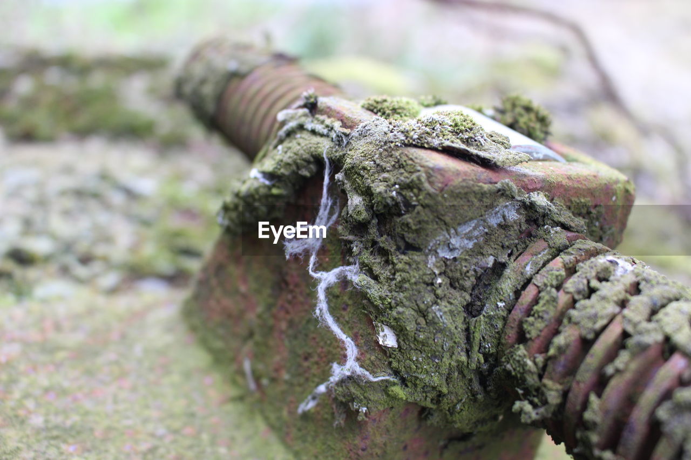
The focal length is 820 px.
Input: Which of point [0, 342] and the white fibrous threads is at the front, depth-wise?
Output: The white fibrous threads is nearer.
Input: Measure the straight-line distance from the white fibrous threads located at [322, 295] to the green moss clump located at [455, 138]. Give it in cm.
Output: approx 5.7 cm
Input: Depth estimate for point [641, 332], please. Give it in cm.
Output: The camera is 18.8 cm from point [641, 332].
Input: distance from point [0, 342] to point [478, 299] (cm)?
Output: My estimate is 17.7 cm.
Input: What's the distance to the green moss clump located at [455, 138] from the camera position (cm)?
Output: The green moss clump located at [455, 138] sits about 21.5 cm away.
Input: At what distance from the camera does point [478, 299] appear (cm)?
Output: 21.5 cm or so.
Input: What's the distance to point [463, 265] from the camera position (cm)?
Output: It's roughly 21.3 cm from the lens.
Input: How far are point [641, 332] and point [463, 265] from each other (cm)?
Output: That's roughly 4.7 cm.
